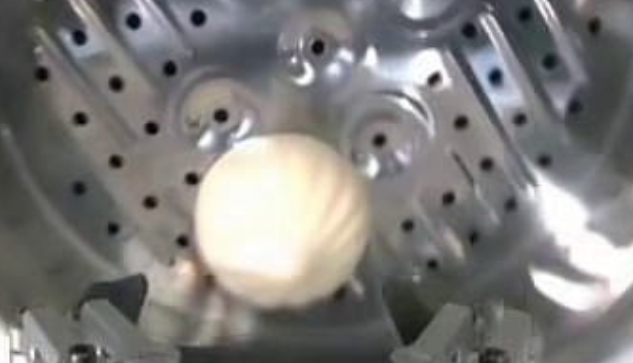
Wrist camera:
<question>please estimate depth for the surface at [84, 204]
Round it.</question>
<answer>About 28 cm.</answer>
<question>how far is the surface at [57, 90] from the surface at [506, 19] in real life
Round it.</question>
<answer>About 20 cm.</answer>
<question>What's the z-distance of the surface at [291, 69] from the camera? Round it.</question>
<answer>About 27 cm.</answer>
